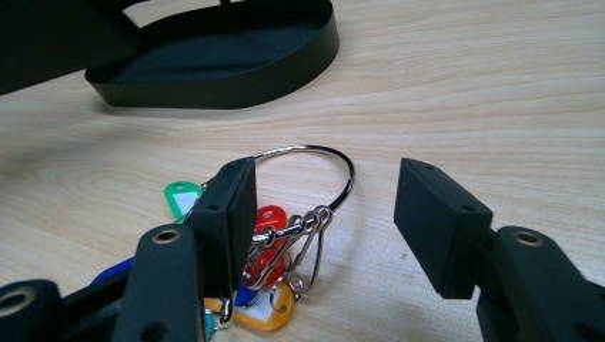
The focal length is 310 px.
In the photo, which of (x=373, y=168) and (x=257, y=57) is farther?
(x=257, y=57)

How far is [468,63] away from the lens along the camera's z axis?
0.703 feet

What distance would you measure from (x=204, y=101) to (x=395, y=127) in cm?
16.1

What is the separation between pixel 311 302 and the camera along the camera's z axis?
0.13 m

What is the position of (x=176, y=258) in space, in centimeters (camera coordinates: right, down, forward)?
(-2.5, 1.8, 6.3)

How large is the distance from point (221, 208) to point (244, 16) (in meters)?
0.35

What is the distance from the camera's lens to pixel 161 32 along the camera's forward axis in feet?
1.34

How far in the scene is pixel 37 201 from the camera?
24.6 cm

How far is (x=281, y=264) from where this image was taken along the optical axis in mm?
135

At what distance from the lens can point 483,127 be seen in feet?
0.56

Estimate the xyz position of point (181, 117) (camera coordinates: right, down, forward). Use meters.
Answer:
(-0.106, -0.047, 0.274)

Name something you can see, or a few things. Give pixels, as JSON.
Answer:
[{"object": "steel ring", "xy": [314, 167]}]

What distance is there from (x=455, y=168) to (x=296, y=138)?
0.10m

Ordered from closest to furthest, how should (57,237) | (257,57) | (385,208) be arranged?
(385,208) → (57,237) → (257,57)

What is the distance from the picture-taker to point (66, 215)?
223 mm

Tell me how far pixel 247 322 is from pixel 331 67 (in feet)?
0.67

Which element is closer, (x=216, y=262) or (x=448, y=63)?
(x=216, y=262)

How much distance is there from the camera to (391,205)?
154mm
